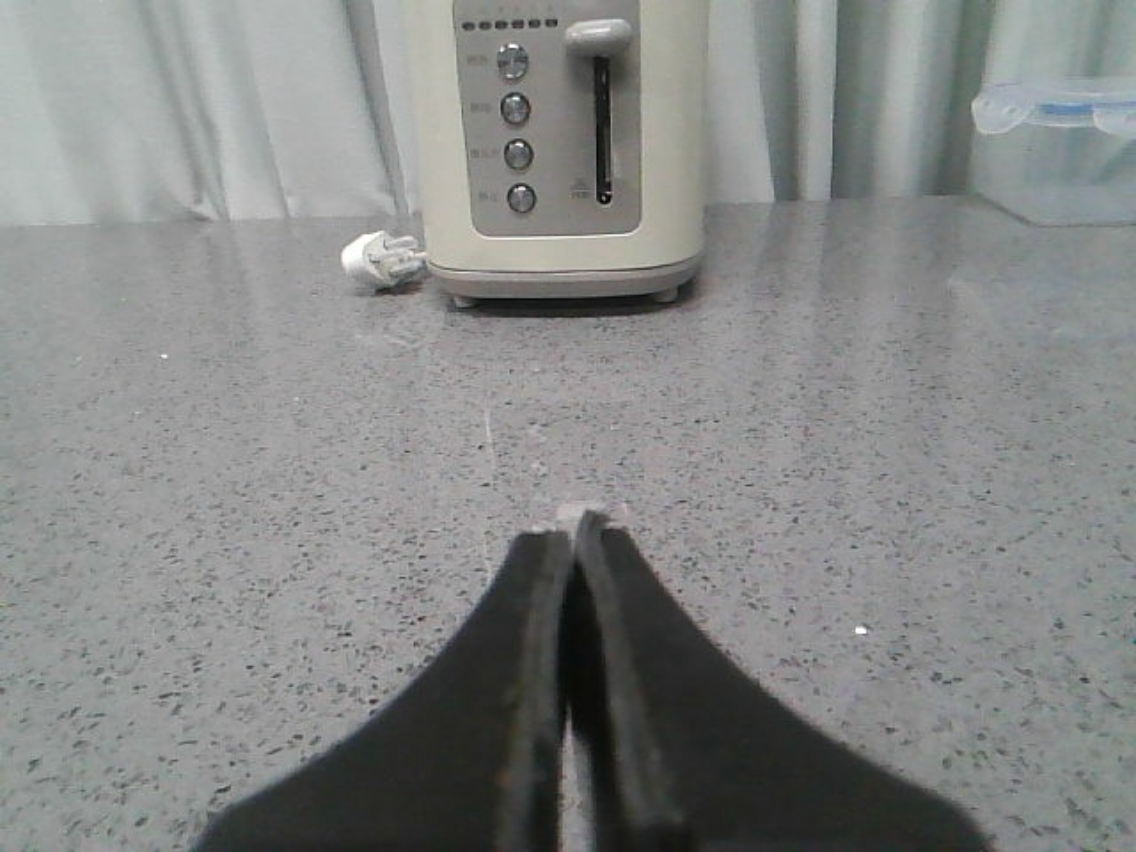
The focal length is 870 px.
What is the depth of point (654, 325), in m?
0.44
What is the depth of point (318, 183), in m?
0.69
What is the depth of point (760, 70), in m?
0.63
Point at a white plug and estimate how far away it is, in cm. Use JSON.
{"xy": [377, 263], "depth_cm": 49.0}
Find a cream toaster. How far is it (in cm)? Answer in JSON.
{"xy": [563, 141], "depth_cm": 40.7}
